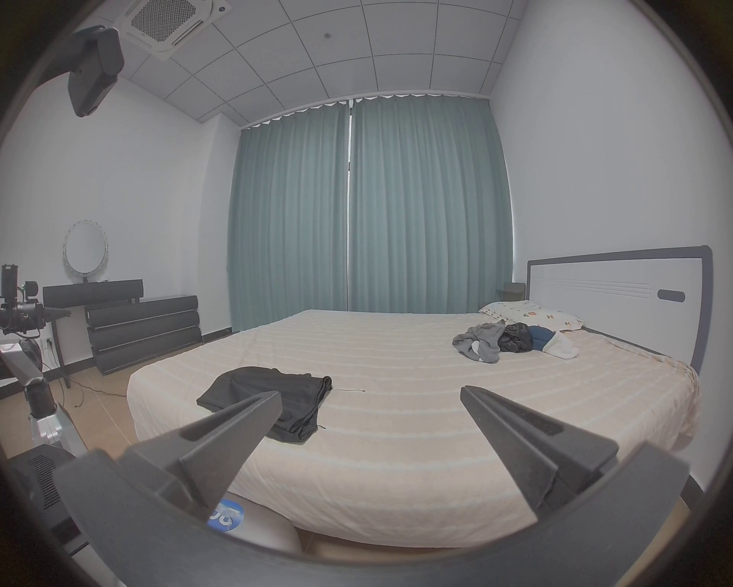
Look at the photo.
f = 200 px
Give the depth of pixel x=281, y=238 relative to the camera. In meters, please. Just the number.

2.097

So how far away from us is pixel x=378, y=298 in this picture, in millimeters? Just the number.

1948

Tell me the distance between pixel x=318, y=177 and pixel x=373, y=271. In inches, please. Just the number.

47.7

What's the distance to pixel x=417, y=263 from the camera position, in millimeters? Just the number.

1852

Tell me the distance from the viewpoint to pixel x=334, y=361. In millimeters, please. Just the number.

687

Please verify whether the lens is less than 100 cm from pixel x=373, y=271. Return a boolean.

false

